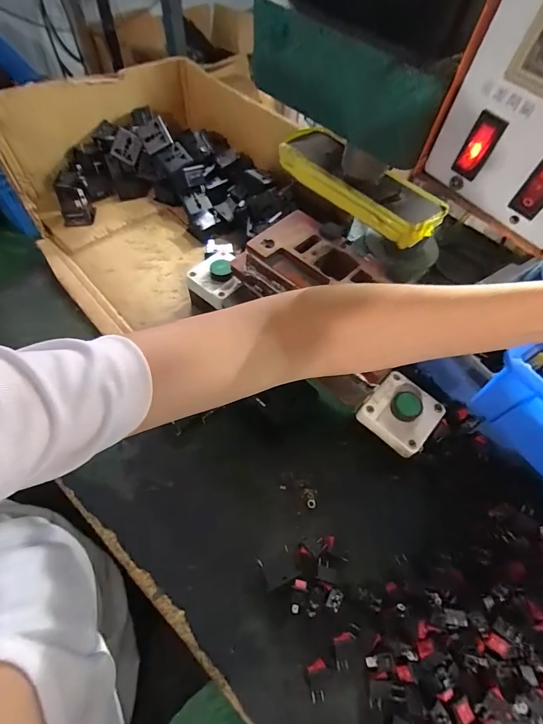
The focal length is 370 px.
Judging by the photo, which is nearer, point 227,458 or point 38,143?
point 227,458

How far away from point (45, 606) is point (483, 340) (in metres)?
0.31

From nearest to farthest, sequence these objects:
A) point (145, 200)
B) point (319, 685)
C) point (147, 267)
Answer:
point (319, 685), point (147, 267), point (145, 200)

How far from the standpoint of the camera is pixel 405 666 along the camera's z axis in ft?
0.99

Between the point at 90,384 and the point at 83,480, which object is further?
the point at 83,480

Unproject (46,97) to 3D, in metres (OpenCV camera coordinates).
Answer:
(-0.298, -0.350, 0.490)

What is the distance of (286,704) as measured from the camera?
29.4cm

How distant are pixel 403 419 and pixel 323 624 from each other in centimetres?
19.8

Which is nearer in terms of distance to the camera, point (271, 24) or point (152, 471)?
point (271, 24)

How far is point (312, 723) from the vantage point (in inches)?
11.29

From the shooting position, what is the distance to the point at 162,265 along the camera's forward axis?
0.52 meters

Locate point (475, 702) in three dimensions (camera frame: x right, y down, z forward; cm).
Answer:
(15.9, 26.5, 28.9)

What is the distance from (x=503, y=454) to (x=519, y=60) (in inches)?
14.12

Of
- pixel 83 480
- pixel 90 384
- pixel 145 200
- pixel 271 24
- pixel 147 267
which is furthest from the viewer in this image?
pixel 145 200

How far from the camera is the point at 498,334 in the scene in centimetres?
24.6

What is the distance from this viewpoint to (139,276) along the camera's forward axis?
507 millimetres

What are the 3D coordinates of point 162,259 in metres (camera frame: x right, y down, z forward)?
(-0.155, -0.145, 0.527)

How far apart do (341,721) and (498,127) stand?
1.339 ft

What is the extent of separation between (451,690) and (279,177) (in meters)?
0.61

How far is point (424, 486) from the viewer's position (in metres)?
0.39

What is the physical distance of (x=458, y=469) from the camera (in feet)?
1.28

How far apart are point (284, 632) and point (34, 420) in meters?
0.28

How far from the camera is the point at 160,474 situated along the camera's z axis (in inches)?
15.07
